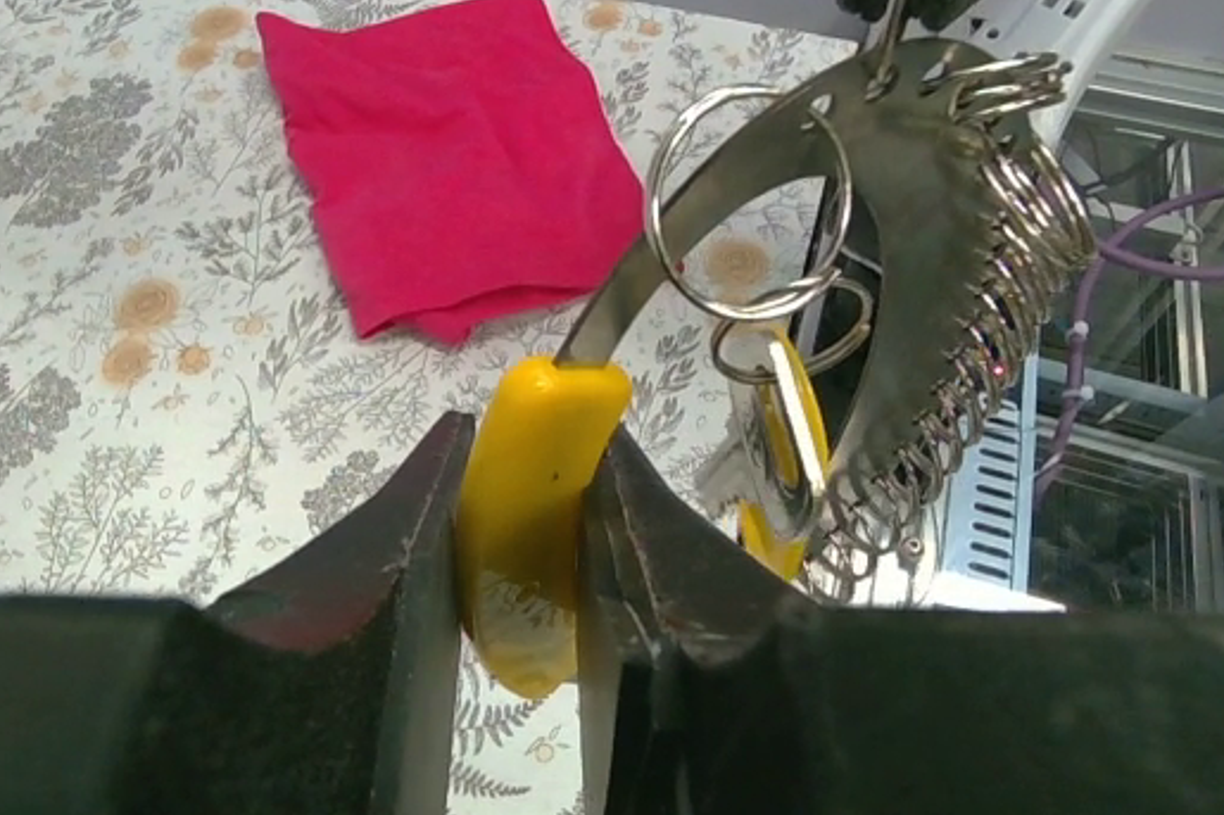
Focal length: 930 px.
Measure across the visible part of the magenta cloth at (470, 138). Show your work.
Real size ≈ 20.2 cm
Edge pixels: (314, 194), (598, 93)
Size in the image = √((598 − 314)² + (194 − 93)²) = 301 px
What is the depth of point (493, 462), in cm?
11.0
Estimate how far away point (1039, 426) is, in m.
0.501
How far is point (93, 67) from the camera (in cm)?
69.3
